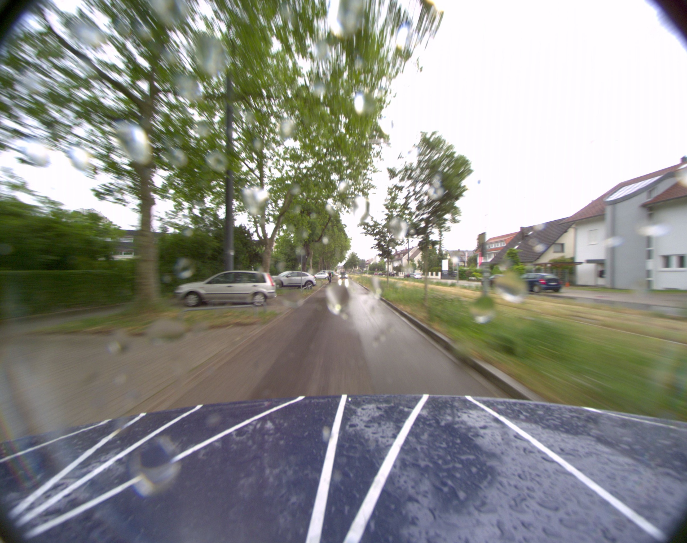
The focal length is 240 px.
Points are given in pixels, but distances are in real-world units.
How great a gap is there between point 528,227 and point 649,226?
2133 centimetres

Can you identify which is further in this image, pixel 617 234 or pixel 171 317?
pixel 617 234

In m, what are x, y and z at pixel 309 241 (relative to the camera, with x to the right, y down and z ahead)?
(-4.09, -3.70, 27.78)

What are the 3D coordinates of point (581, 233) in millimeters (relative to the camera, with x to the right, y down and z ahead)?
(24936, -4212, 25375)

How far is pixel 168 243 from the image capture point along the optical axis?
1288cm

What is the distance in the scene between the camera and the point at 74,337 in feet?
18.2

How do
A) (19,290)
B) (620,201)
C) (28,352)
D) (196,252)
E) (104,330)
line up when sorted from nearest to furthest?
(28,352), (104,330), (19,290), (196,252), (620,201)

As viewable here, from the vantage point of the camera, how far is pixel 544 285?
1899cm

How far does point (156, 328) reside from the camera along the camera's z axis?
6.29m

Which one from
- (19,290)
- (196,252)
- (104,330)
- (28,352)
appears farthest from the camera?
(196,252)

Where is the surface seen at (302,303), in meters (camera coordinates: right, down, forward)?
(-2.25, 1.55, 12.67)

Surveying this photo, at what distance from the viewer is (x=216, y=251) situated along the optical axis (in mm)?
17531

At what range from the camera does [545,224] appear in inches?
1424

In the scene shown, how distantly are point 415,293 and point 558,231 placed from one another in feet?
108

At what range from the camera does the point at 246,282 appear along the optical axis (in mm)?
10153

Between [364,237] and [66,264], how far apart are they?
47.9 ft

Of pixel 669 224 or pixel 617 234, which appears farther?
pixel 617 234

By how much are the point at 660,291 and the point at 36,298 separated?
3417 centimetres

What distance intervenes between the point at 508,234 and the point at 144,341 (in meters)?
86.1

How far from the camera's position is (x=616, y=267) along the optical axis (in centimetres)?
2073

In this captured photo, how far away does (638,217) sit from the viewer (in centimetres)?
1967

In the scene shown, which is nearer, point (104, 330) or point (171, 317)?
point (104, 330)

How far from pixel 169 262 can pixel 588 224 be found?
36662 mm
